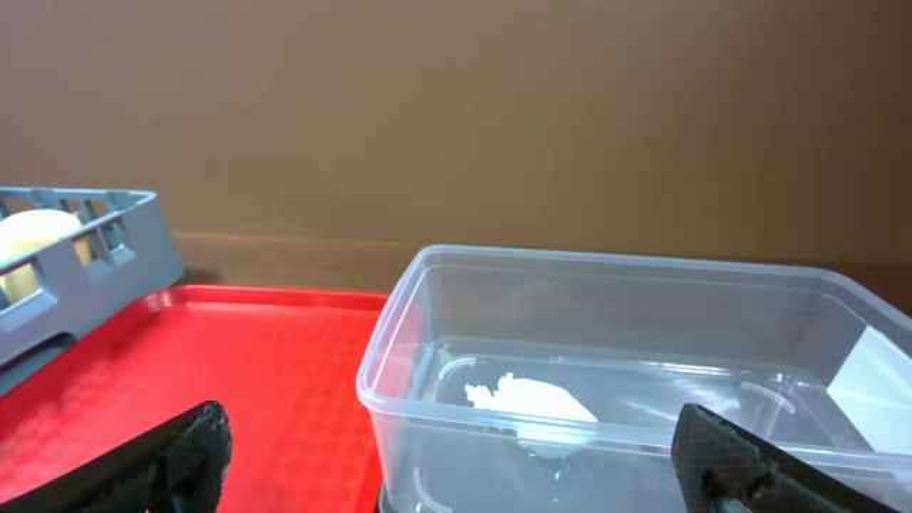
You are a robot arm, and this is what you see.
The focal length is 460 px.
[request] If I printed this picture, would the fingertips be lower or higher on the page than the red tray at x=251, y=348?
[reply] lower
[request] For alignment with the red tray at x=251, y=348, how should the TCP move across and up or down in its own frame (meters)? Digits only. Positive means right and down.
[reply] -0.184, 0.180
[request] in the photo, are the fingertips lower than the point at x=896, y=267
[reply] yes
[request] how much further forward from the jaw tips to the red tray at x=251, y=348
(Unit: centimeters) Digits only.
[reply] 27.2
